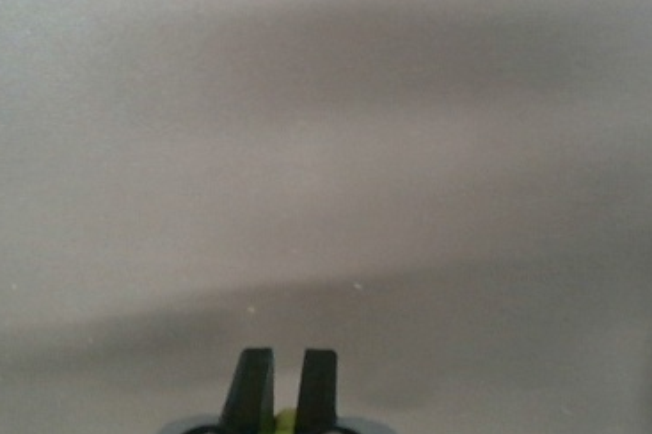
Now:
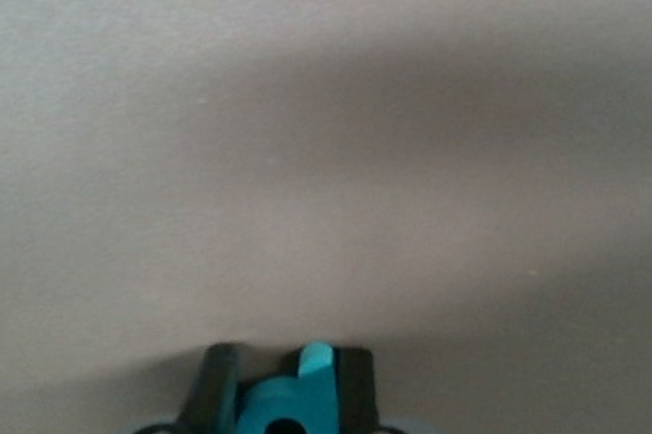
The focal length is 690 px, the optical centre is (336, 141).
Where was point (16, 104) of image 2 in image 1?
out of view
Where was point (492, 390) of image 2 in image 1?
out of view
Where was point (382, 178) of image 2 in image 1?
out of view
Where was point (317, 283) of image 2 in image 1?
out of view
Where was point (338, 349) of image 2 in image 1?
on the gripper
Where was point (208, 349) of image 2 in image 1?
on the gripper
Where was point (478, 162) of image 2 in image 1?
out of view
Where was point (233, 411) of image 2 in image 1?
on the gripper
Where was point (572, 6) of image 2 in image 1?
[27, 82]
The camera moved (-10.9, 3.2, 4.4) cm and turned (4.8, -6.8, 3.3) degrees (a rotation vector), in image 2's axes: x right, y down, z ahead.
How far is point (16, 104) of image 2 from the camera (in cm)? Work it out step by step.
Same point in image 1: out of view, so can't triangulate
Estimated depth: about 15.0 cm
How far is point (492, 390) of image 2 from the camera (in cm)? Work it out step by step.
Same point in image 1: out of view, so can't triangulate
Estimated depth: about 15.7 cm
